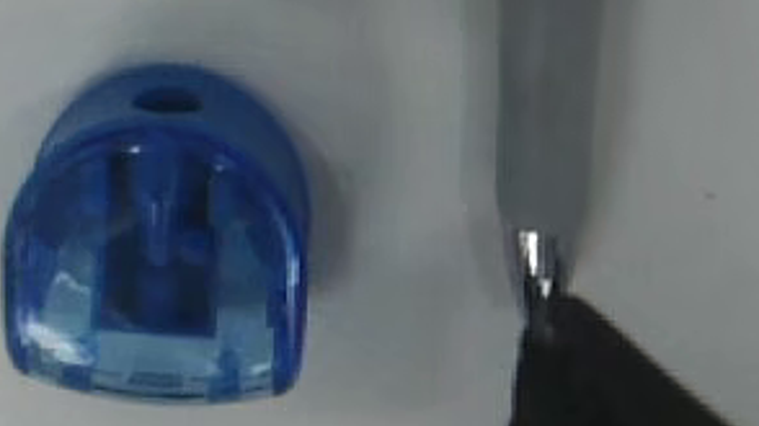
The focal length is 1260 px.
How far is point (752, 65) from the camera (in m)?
0.151
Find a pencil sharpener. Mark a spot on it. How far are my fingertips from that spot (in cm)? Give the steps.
Where the fingertips would meet: at (237, 337), depth ≈ 12.1 cm
Pencil sharpener: at (156, 238), depth ≈ 14.7 cm
Ahead = object depth − fingertip depth = 14.7 − 12.1 = 2.6 cm
Right of the fingertips ≈ -1.0 cm
Down from the fingertips ≈ -0.6 cm
Distance = √(ahead² + right² + down²) = √(2.6² + (-1.0)² + (-0.6)²) = 2.8 cm
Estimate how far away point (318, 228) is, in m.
0.164
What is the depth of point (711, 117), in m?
0.154
